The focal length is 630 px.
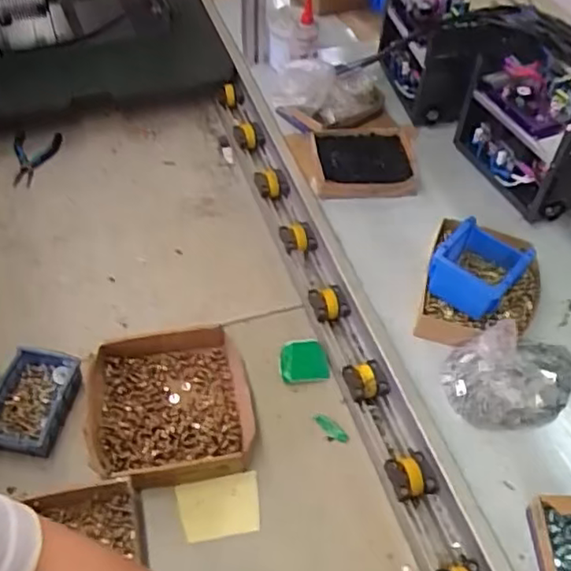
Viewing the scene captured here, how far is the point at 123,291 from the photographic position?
103.0 cm

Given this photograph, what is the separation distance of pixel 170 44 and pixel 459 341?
0.89m

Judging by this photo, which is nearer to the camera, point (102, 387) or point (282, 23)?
point (102, 387)

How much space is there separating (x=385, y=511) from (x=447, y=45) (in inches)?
29.95

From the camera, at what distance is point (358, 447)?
0.87 m

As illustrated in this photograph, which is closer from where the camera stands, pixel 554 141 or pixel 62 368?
pixel 62 368

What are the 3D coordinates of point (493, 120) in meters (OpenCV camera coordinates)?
(0.350, -0.278, 1.068)

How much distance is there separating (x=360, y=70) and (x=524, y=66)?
283 mm

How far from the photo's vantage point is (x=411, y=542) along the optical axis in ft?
2.54

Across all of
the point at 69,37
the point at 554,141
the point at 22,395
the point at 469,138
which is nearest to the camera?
the point at 22,395

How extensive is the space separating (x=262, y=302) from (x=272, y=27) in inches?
21.76

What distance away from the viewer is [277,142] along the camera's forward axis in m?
1.18

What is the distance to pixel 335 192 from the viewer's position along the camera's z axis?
3.494ft

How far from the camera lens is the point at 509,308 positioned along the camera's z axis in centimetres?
90.1

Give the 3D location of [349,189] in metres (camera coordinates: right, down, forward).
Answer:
(0.108, -0.162, 1.068)

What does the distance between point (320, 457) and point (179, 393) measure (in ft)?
0.74

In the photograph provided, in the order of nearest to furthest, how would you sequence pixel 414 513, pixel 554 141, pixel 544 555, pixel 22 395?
1. pixel 544 555
2. pixel 414 513
3. pixel 22 395
4. pixel 554 141

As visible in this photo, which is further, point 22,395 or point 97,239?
point 97,239

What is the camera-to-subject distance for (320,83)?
45.59 inches

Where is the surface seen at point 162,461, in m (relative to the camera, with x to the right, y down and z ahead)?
(-0.162, 0.233, 0.823)

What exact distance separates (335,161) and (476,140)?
0.852 feet

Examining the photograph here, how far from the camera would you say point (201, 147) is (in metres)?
1.26

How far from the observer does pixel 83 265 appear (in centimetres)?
105.8
